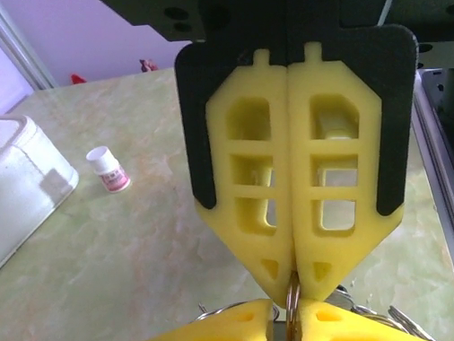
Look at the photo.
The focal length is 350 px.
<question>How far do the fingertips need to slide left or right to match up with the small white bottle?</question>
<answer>Roughly 20.3 centimeters left.</answer>
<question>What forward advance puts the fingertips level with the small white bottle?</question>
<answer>I'd say 28.1 centimeters.</answer>
